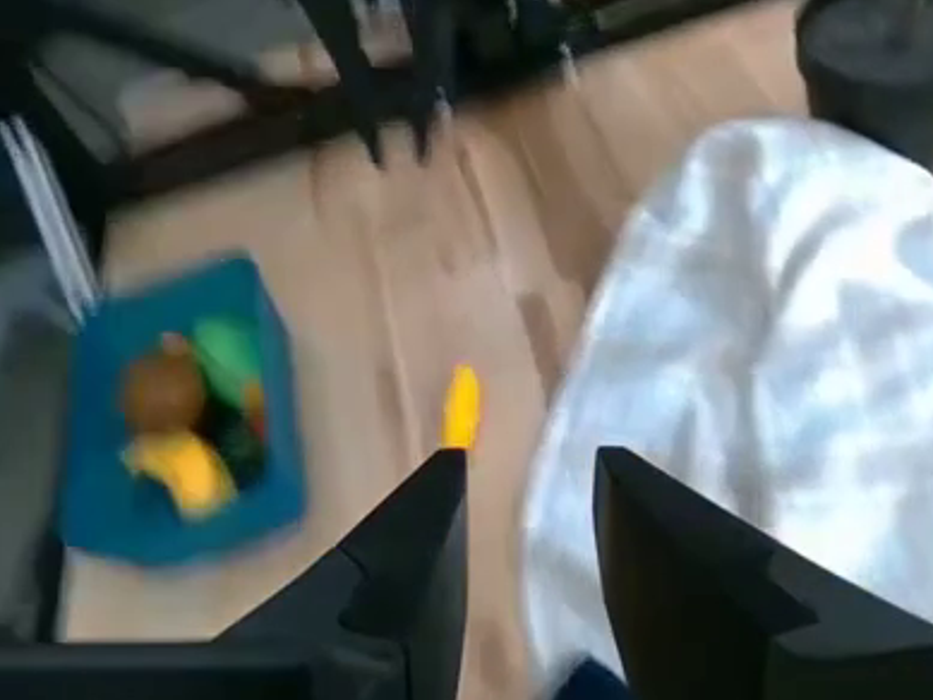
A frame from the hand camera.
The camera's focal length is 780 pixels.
If the image were mistakenly rotated a full 360 degrees, which side of centre would the white checked cloth at x=816, y=355 land on, right or left? -> right
If the left and right halves of the photo were swapped, would the brown ball end up in the left half? -> no
Which way should a virtual pan shift the view, right or left, so that the brown ball drifts toward the centre? -> left
